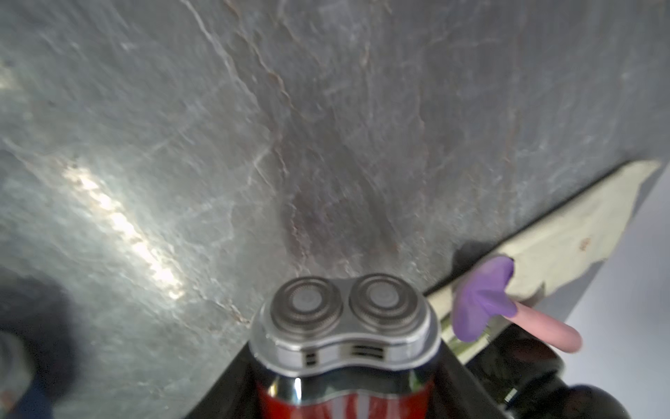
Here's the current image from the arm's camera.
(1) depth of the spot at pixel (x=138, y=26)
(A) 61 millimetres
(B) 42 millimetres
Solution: A
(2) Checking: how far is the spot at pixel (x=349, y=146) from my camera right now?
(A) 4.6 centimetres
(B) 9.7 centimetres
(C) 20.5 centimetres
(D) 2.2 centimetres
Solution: B
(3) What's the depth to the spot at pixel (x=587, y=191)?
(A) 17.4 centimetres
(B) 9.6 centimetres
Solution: A
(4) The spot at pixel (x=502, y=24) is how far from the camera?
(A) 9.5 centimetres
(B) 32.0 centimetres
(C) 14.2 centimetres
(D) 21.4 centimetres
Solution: A
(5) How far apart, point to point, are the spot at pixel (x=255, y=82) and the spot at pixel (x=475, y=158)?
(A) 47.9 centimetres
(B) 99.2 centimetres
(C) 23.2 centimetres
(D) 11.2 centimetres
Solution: D
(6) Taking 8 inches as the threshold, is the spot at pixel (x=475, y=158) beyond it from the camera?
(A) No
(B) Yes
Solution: A
